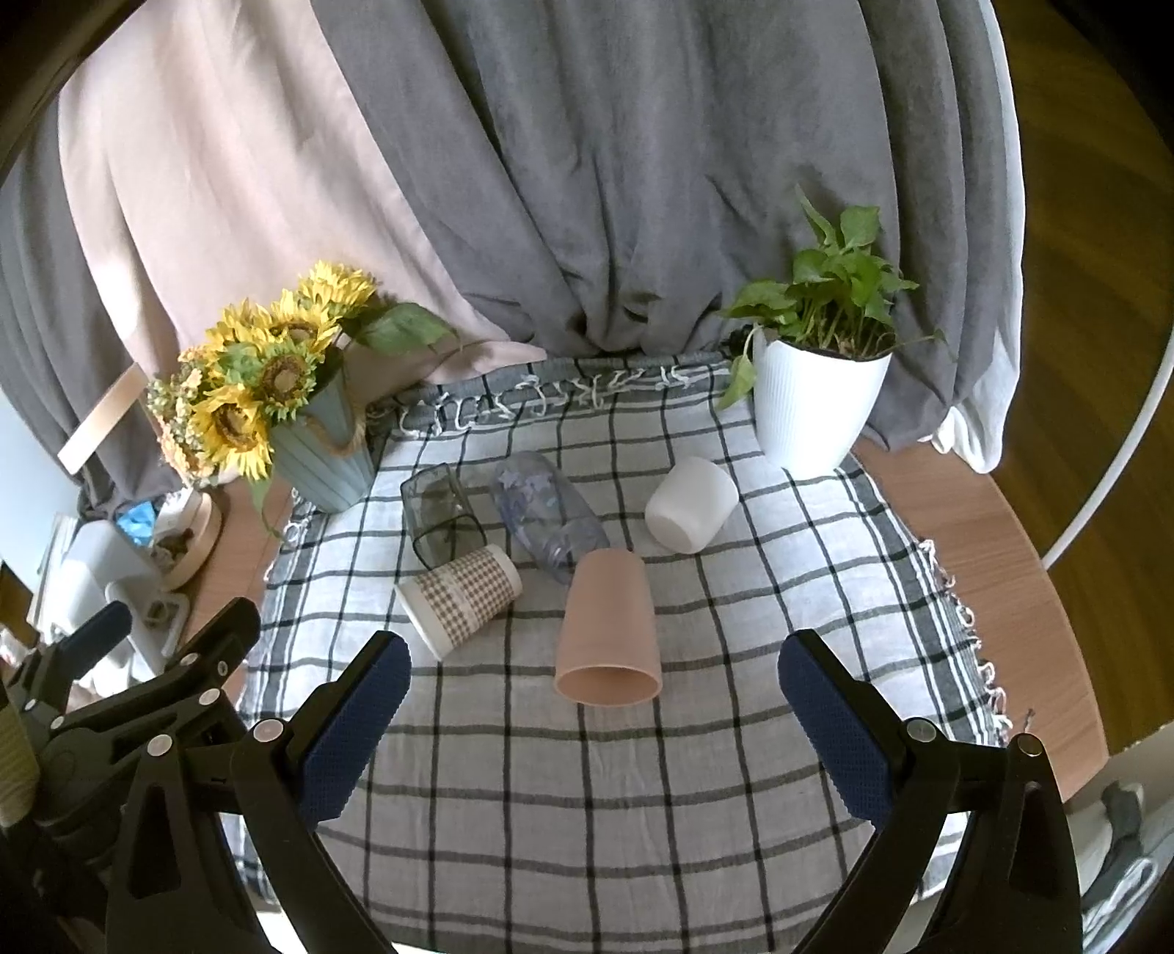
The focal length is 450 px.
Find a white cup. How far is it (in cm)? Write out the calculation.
Location: (691, 505)
Edges: (662, 545), (718, 466)
Size in the image = √((718 - 662)² + (545 - 466)²) = 97 px
Actual size ≈ 8.4 cm
Depth = focal length · actual size / size in the image = 450 · 8.4 / 97 = 39.0 cm
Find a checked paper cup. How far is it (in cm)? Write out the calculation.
Location: (460, 599)
Edges: (444, 564), (483, 625)
Size in the image = √((483 - 444)² + (625 - 564)²) = 72 px
Actual size ≈ 5.8 cm
Depth = focal length · actual size / size in the image = 450 · 5.8 / 72 = 36.2 cm
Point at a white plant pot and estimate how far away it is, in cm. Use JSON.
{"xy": [814, 412], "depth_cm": 37.3}
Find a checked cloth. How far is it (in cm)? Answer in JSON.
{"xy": [587, 793], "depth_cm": 27.5}
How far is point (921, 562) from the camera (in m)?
0.34
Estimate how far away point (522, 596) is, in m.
0.39
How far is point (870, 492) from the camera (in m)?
0.41
